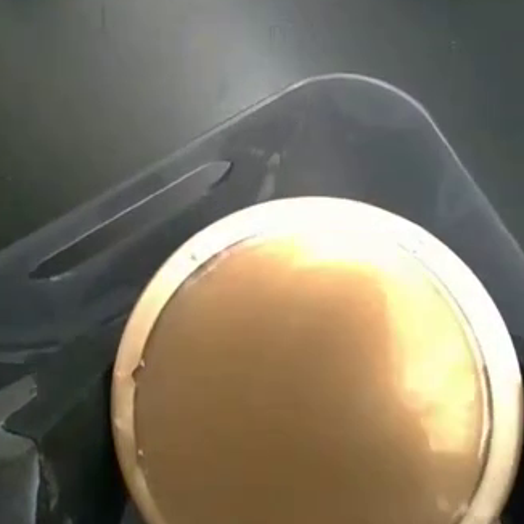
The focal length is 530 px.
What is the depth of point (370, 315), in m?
0.074
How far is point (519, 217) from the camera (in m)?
0.198
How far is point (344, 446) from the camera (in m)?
0.071
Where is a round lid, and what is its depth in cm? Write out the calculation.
Location: (315, 407)
Edges: (116, 363), (515, 363)
Size in pixels = 515 - 116 = 399 px
Real size ≈ 5.7 cm
Distance = focal length * real size / size in pixels = 530 * 5.7 / 399 = 7.6 cm
